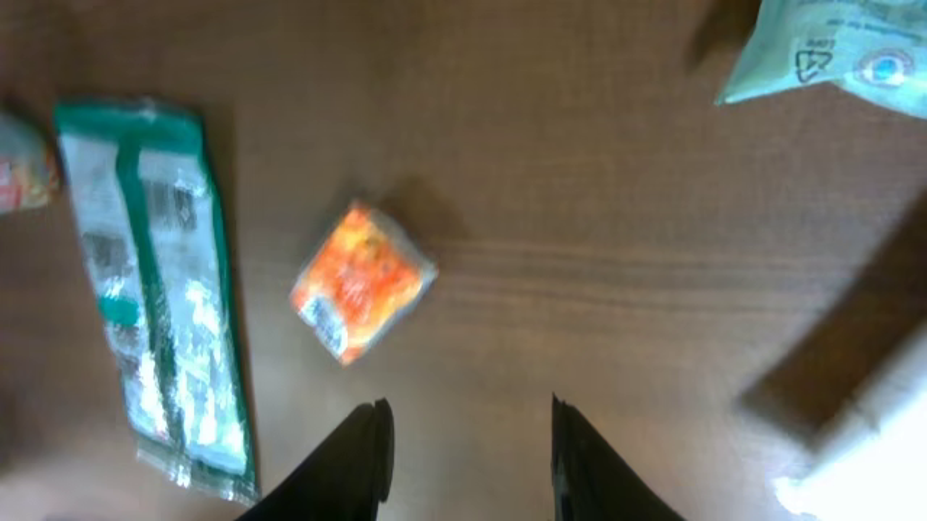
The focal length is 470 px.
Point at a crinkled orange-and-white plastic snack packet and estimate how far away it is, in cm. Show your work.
Location: (365, 280)
Opposite edges: (312, 325), (404, 233)
Span in pixels = sqrt((404 - 312)**2 + (325 - 233)**2) = 130 px
Actual span ~ 7.3 cm
Depth = focal length * actual span / span in pixels = 470 * 7.3 / 130 = 26.4 cm
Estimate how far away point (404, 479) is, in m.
0.31
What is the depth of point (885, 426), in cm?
16.7
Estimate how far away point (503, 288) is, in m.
0.24
